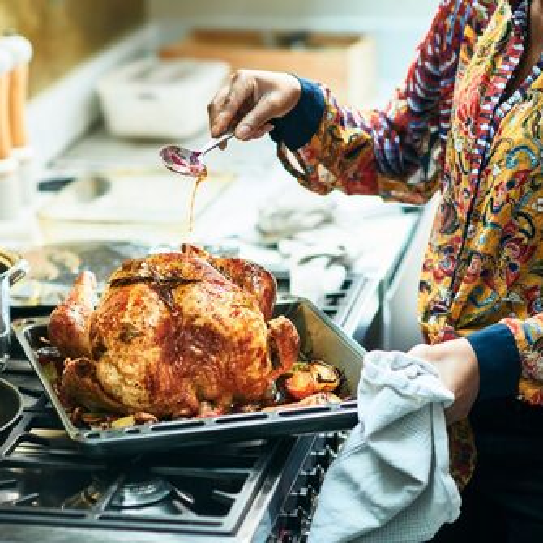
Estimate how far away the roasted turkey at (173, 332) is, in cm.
166.6
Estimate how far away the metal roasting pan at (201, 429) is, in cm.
155.3
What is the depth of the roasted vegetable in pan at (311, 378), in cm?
173.1
